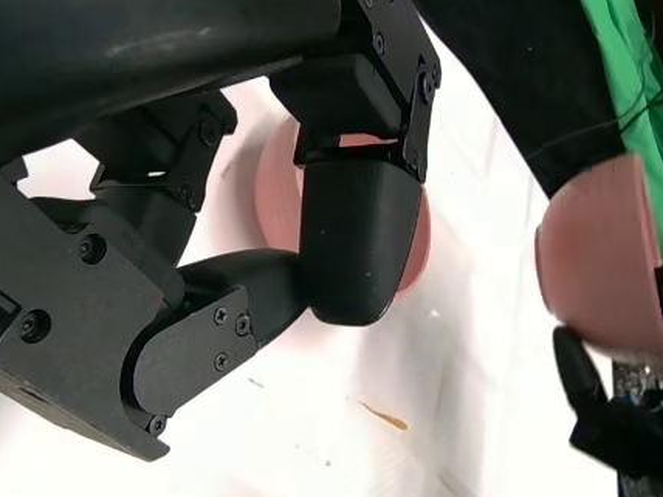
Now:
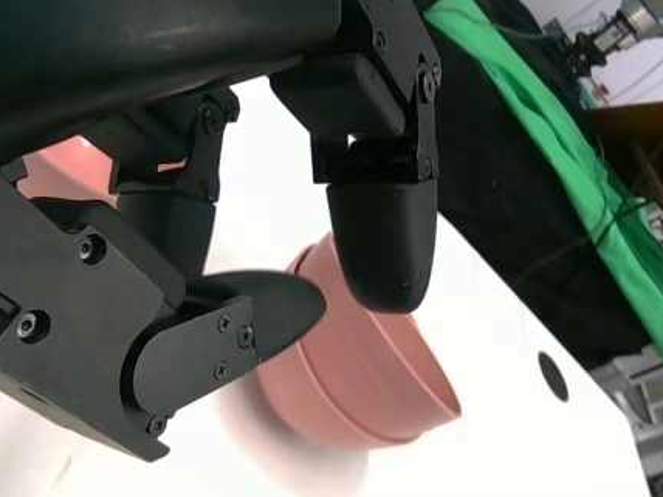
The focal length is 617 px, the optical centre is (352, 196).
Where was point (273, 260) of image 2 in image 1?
hidden
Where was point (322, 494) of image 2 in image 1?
[300, 328]
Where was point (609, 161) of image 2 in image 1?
[657, 45]
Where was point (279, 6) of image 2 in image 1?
on the gripper
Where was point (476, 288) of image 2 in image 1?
[489, 154]
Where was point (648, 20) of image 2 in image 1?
out of view
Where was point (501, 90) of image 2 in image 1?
out of view
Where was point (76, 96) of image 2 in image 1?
on the gripper
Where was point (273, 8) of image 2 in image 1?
on the gripper
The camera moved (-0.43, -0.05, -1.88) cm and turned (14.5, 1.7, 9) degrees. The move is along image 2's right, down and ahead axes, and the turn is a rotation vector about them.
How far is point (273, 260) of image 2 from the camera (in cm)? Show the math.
Match in image 1: hidden, so can't triangulate
Depth by eye ≈ 40.7 cm
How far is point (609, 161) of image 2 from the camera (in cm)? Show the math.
Match in image 1: (657, 45)
Lens distortion: small
Corrected for the turn = (657, 45) rotated by (-14.5, -1.7, -9) degrees = (610, 163)
Parallax in y = 163 − 161 = 2 px, too small to triangulate
Depth by eye ≈ 121.3 cm
